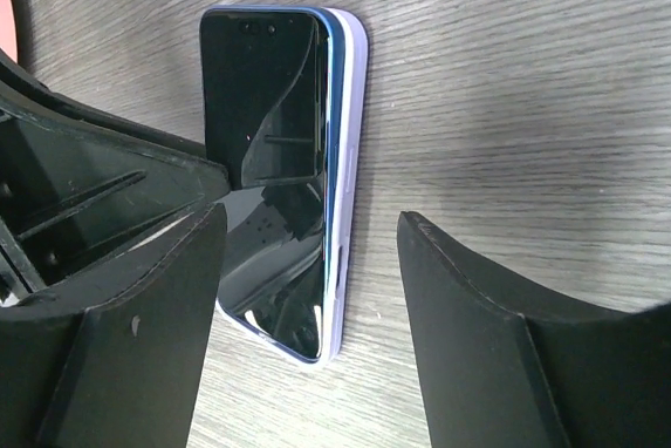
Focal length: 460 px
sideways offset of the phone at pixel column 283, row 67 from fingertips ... left by 0.4 inches
